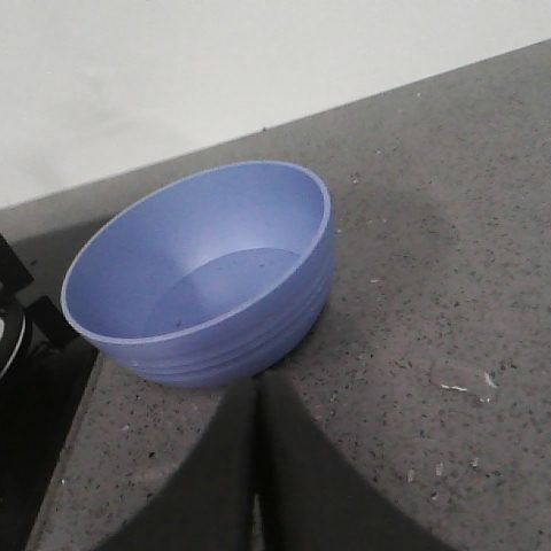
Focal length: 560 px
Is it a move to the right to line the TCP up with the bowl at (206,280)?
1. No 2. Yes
1
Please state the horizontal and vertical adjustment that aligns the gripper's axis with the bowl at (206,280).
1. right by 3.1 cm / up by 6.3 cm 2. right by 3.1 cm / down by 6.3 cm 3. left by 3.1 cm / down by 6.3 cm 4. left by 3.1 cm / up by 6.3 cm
3
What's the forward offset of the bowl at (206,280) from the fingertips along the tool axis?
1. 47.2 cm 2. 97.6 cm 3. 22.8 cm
3
